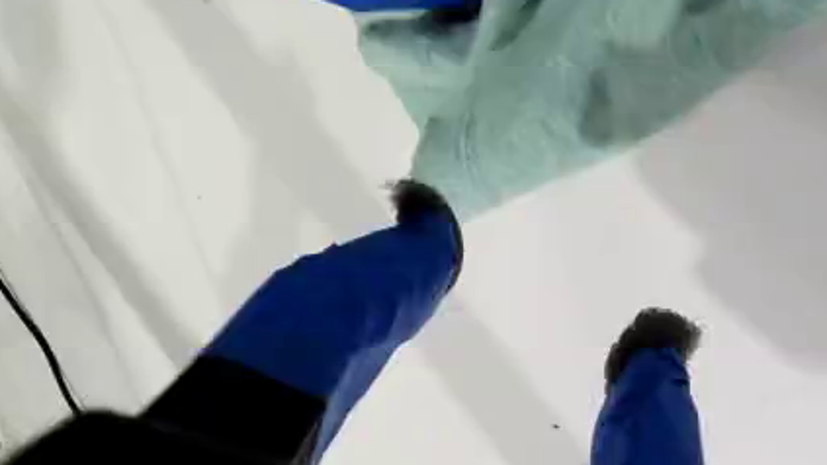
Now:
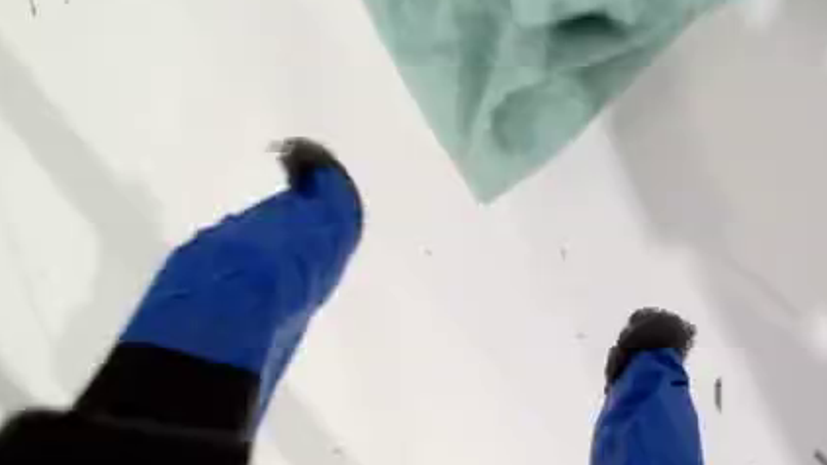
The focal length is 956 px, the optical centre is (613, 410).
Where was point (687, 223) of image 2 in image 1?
out of view
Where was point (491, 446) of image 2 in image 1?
out of view
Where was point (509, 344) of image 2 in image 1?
[805, 411]
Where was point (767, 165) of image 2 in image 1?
out of view
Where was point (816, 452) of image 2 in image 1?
out of view
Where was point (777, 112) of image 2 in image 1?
out of view
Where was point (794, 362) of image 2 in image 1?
out of view
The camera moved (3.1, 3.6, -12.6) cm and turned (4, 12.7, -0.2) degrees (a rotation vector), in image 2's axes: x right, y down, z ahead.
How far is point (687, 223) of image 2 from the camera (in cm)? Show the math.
Same point in image 1: out of view, so can't triangulate
Depth by eye ≈ 28.0 cm
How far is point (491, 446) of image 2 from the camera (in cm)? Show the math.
Same point in image 1: out of view, so can't triangulate
Depth by eye ≈ 34.7 cm
